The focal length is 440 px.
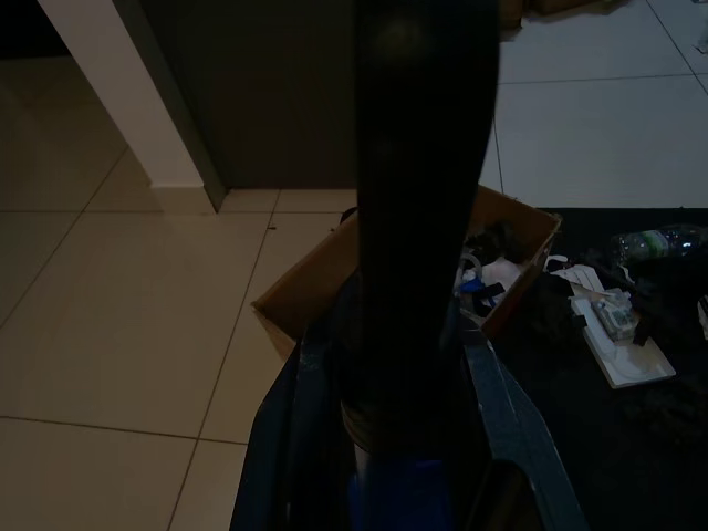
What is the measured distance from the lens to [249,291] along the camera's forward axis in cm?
83.9

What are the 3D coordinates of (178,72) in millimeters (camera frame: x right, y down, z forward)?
(-336, -367, 825)

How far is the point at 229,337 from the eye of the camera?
0.799 m

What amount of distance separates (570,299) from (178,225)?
770 millimetres

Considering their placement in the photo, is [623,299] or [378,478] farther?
[623,299]

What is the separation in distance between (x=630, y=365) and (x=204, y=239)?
78.1cm

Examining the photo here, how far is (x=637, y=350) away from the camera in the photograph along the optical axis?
1.998 ft

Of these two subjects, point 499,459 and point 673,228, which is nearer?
point 499,459

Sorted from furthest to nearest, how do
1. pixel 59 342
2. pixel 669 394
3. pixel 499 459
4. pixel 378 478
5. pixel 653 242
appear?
pixel 59 342 → pixel 653 242 → pixel 669 394 → pixel 378 478 → pixel 499 459

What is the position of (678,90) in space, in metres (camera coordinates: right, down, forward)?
(0.744, -0.406, 1.003)

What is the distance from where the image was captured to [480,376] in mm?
71

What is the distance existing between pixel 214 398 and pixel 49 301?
0.430m

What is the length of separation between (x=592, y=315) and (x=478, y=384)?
0.671m

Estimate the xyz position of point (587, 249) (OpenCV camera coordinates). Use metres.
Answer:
(0.389, -0.028, 0.732)

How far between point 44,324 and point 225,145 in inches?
19.92

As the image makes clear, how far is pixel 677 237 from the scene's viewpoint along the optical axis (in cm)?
68.4

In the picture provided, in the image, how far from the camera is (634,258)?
69.6cm

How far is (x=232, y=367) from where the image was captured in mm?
767

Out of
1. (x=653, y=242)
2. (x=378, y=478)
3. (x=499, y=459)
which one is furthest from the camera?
(x=653, y=242)

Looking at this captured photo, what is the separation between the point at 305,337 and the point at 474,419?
0.106 ft

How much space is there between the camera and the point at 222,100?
0.848 meters

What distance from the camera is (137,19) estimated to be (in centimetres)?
75.8

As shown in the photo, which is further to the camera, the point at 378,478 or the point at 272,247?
the point at 272,247
